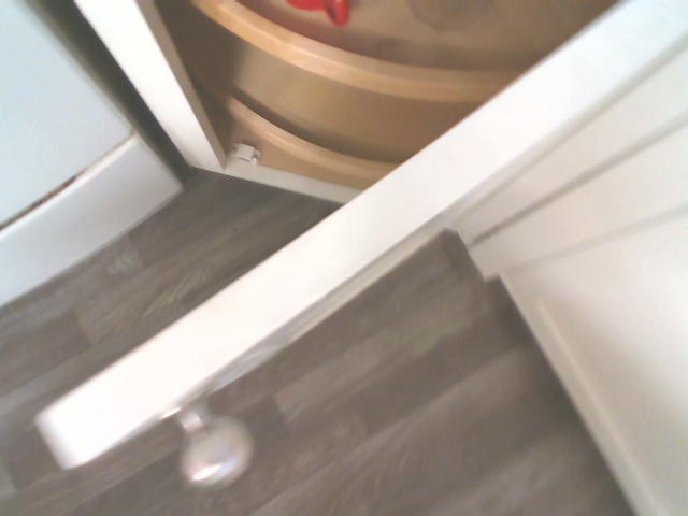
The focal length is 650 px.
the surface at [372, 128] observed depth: 87 centimeters
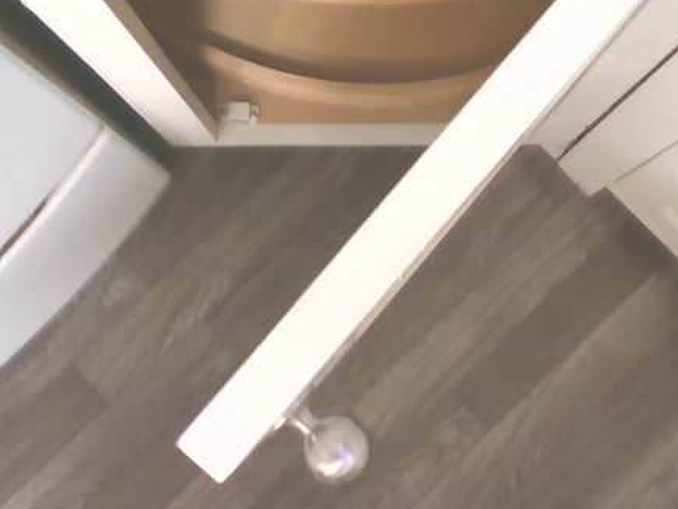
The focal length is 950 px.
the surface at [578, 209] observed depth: 109 centimeters
